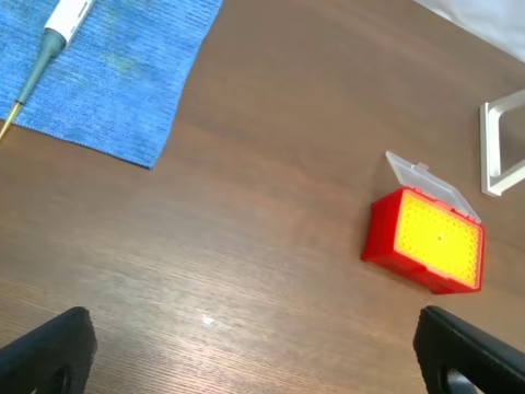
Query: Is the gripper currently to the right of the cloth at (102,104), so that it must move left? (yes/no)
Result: Yes
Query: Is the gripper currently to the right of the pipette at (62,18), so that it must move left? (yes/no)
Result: Yes
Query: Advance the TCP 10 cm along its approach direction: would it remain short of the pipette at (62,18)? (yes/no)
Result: Yes
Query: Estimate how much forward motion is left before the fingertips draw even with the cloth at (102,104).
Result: Approximately 0.302 m.
